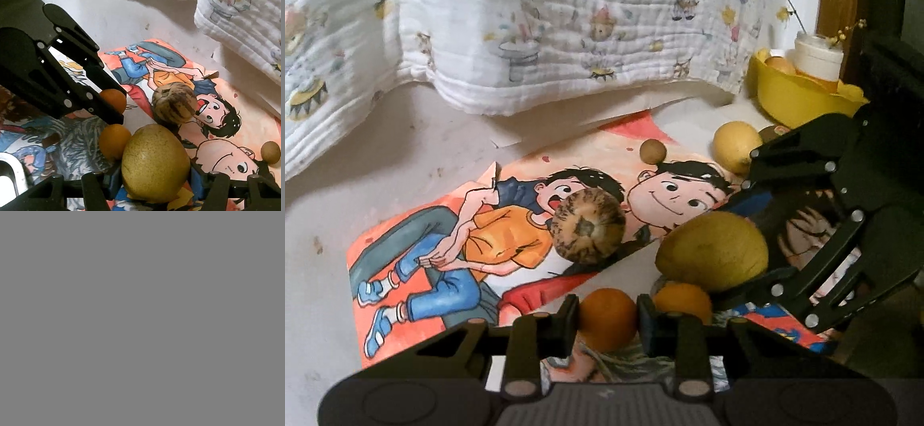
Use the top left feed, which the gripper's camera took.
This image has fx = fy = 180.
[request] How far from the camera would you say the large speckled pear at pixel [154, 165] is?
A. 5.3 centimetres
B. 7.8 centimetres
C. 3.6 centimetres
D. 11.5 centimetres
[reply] D. 11.5 centimetres
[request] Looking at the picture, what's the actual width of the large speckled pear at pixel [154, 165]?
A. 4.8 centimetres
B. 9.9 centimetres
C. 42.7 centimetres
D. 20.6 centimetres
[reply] A. 4.8 centimetres
